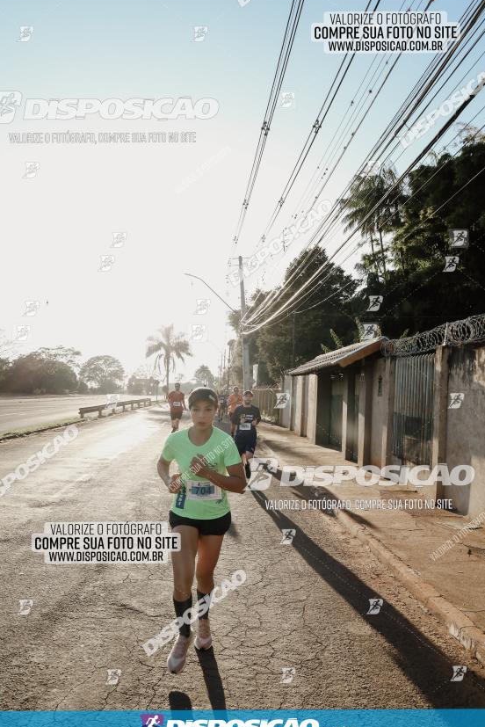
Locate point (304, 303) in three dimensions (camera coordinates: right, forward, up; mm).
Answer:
(5147, 46900, 4959)

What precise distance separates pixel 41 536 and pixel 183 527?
3.64 metres

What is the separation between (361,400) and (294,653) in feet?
37.8

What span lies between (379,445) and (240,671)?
427 inches

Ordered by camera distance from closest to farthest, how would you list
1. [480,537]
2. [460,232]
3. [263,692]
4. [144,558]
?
[263,692]
[144,558]
[480,537]
[460,232]

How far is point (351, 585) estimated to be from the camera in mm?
5780

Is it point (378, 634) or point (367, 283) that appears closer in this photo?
point (378, 634)

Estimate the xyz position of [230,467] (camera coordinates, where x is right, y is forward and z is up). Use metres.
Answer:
(-0.08, 4.06, -0.74)

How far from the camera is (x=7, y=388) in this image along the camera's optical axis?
257 ft

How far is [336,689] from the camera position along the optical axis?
143 inches

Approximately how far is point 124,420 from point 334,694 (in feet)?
99.3

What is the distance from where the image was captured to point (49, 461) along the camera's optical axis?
45.4ft

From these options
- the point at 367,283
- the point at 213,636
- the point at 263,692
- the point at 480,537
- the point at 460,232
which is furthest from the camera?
the point at 367,283

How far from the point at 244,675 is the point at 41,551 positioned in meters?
3.40

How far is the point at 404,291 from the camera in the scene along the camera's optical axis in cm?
3393

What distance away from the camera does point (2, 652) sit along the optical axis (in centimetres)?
388

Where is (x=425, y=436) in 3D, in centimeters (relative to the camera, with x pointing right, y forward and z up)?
(347, 1073, -138)

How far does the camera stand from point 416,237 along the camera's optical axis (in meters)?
32.3

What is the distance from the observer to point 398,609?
5.18m

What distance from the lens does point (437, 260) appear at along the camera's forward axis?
31327 millimetres

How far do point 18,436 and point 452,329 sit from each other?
589 inches

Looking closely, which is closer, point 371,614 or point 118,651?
point 118,651
